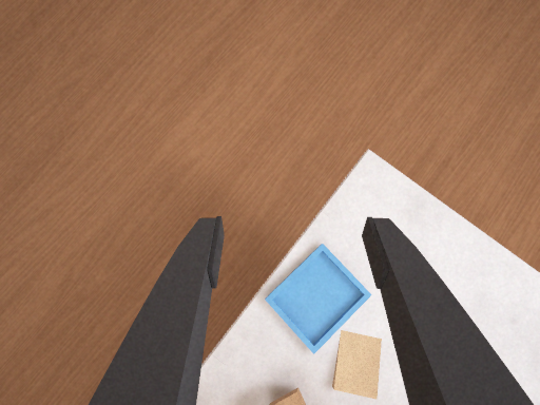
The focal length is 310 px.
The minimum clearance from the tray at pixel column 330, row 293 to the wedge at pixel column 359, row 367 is 7 mm.
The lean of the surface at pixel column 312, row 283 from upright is 90 deg.
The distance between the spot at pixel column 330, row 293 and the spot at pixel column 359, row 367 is 98 mm.
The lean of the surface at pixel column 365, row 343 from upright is 81 deg.
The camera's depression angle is 80 deg.
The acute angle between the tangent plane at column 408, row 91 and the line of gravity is 90 deg.
